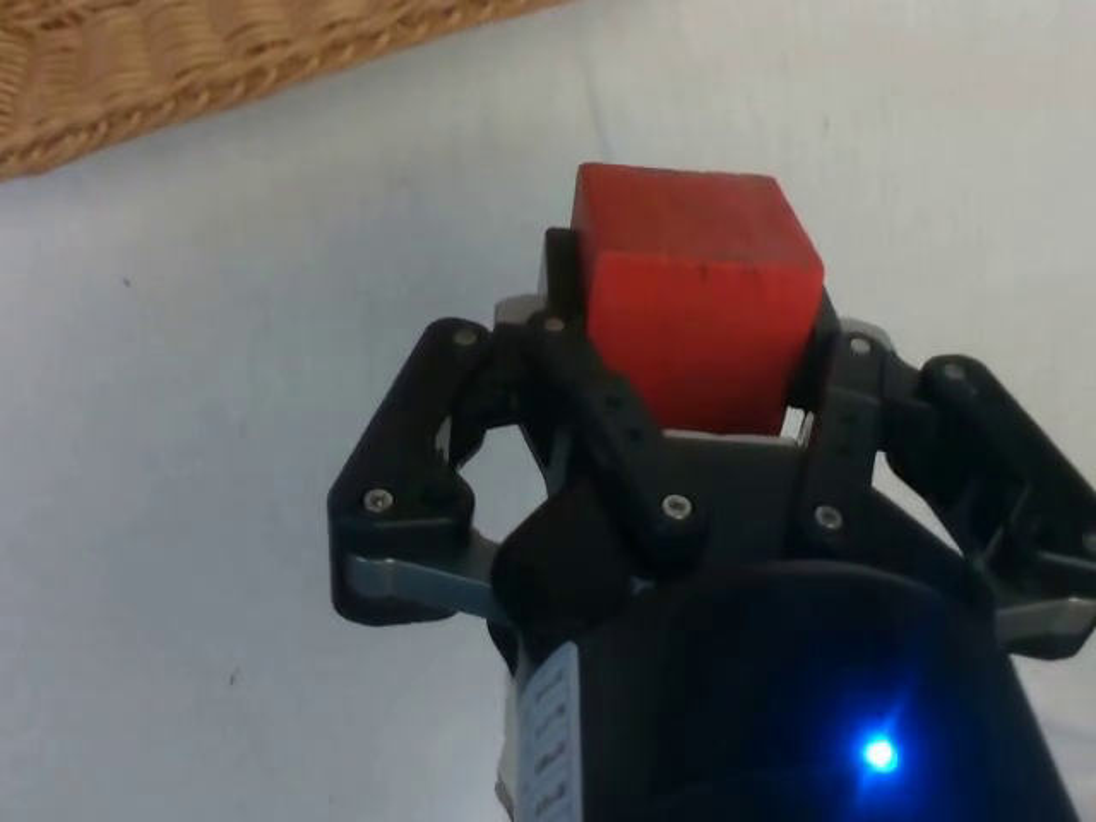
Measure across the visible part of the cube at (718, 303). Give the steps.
True size: about 4.2 cm
Opposite edges: (586, 294), (819, 310)
Size in pixels = sqrt((819 - 586)^2 + (310 - 294)^2) = 234 px
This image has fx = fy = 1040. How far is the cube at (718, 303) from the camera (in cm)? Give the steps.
Depth = focal length * true size / size in pixels = 1040 * 4.2 / 234 = 18.7 cm
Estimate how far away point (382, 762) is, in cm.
65.0
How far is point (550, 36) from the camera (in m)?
0.402
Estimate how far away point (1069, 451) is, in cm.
57.4
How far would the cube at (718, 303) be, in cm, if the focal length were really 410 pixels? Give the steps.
Depth = focal length * true size / size in pixels = 410 * 4.2 / 234 = 7.4 cm
